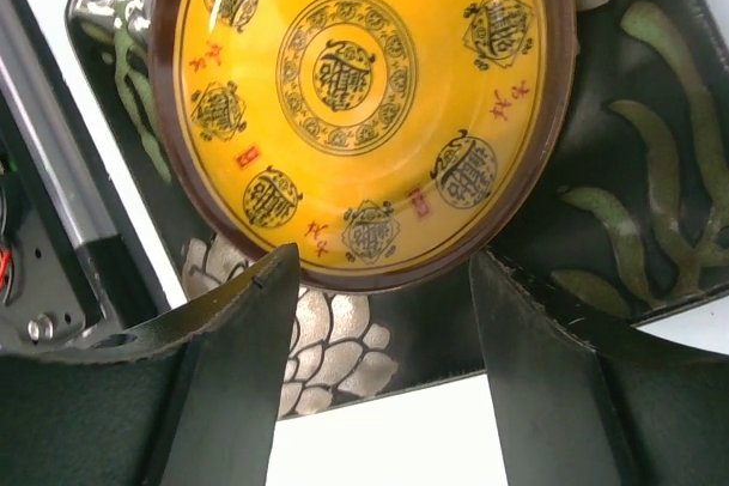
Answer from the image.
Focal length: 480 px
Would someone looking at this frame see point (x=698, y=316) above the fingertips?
no
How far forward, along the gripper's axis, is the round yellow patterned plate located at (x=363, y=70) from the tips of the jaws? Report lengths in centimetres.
4.4 centimetres
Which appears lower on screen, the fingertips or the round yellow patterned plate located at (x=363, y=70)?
the fingertips
